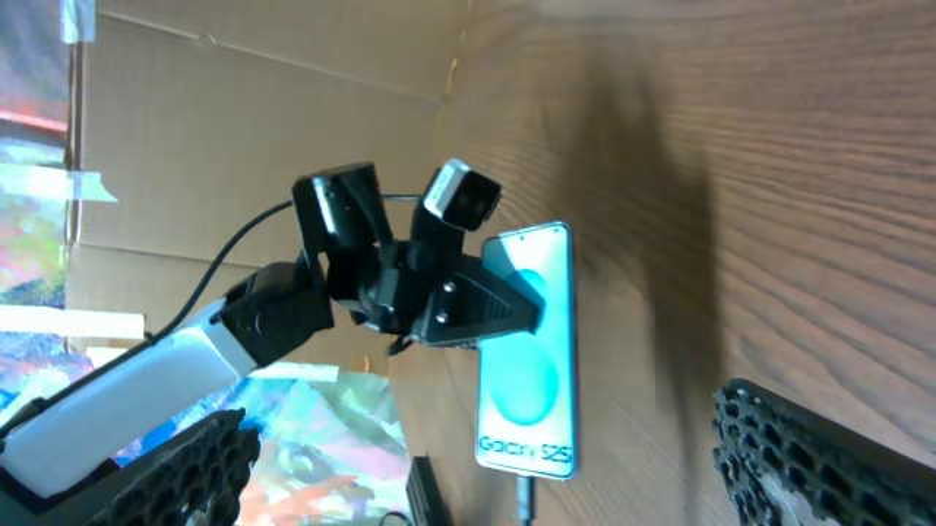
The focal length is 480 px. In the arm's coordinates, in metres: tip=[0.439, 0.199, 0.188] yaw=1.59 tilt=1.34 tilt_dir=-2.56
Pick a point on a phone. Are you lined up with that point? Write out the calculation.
Phone: at (528, 351)
Going straight down, the gripper lands: right of the image
Offset right in the image ≈ -0.136 m
Offset up in the image ≈ 0.078 m
Image right, in the arm's axes = (cos(yaw), sin(yaw)) = (cos(1.59), sin(1.59)) = (-0.019, 1.000)
Image up, in the arm's axes = (-sin(yaw), cos(yaw)) = (-1.000, -0.019)
Move = offset right × image right + offset up × image up = -0.136 × (-0.019, 1.000) + 0.078 × (-1.000, -0.019) = (-0.075, -0.137) m
Target = tip + move = (0.439, 0.199) + (-0.075, -0.137) = (0.364, 0.062) m
Length of the move = √((-0.075)² + (-0.137)²) = 0.156 m
Lined up (within 0.02 m)? 0.156 ≥ 0.02, so no
